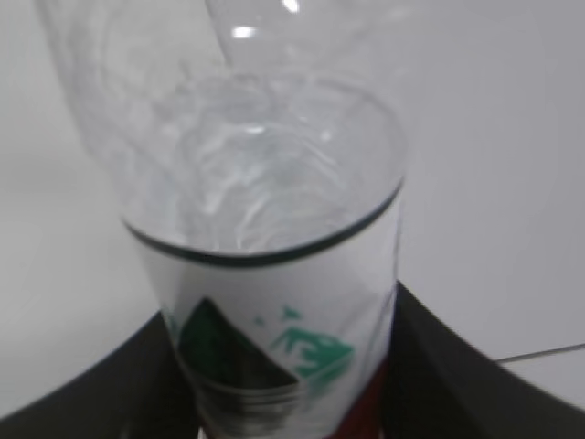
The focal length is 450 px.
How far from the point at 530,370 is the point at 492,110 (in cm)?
17.2

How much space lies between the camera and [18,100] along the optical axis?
0.862ft

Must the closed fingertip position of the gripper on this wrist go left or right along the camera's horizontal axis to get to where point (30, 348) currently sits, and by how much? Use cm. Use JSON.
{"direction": "left", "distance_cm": 12.5}

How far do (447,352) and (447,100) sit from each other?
260mm

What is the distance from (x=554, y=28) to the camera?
0.27m

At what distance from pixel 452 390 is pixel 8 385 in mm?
211

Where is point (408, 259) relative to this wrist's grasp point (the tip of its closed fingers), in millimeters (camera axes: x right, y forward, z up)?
(86, 215, -17)

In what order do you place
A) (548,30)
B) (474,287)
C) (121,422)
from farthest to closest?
(474,287) > (548,30) > (121,422)

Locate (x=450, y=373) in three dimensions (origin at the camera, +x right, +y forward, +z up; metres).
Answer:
(0.025, 0.072, -0.027)

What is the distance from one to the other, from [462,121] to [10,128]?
0.28 metres

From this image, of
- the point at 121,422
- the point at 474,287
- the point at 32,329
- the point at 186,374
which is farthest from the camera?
the point at 474,287

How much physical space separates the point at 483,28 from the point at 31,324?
0.31 m

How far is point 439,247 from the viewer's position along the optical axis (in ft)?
1.06

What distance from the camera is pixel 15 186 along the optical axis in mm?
241

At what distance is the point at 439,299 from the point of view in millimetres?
325

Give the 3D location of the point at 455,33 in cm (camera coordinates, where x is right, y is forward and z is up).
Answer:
(10.7, 30.1, 11.3)

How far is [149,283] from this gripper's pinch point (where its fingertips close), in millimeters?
178

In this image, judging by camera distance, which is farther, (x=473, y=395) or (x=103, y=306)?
(x=103, y=306)

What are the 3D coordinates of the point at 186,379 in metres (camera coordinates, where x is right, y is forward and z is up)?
(-0.021, 0.088, -0.034)

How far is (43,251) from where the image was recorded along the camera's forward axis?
0.24m

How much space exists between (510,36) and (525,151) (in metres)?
0.07

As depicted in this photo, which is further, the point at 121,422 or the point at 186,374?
the point at 186,374

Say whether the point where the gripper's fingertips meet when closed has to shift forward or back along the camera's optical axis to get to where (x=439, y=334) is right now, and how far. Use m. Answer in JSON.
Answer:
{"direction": "back", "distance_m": 0.036}

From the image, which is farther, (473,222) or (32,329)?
(473,222)

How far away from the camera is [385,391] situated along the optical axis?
0.10m

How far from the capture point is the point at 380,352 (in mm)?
98

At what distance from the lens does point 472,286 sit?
31.1 cm
